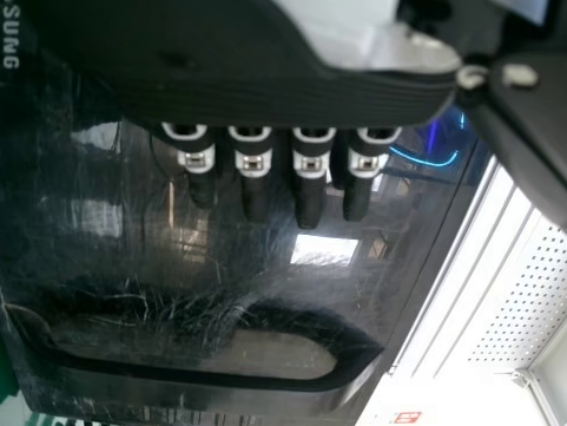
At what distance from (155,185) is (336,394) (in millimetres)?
152

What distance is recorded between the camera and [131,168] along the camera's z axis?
0.669ft

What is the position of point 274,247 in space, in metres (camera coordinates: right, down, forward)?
(-0.005, 0.017, 0.235)

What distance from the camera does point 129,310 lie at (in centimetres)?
24.7

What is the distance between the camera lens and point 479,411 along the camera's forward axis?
3.162ft

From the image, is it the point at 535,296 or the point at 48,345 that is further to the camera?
the point at 535,296

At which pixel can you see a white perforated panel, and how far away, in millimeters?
(533, 299), 826 millimeters

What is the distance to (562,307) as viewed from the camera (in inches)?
33.42

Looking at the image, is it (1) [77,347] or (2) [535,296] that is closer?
(1) [77,347]

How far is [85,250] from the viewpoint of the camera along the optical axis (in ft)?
0.74

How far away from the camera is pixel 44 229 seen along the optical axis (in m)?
0.22

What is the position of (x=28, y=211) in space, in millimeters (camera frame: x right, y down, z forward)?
(-126, -1, 209)

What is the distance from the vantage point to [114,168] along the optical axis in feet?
0.67

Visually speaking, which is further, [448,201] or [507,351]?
[507,351]

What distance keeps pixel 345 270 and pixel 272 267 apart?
1.56 inches

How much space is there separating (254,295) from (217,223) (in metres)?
0.05

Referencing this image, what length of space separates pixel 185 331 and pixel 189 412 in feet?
0.16

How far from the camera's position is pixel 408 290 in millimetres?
257
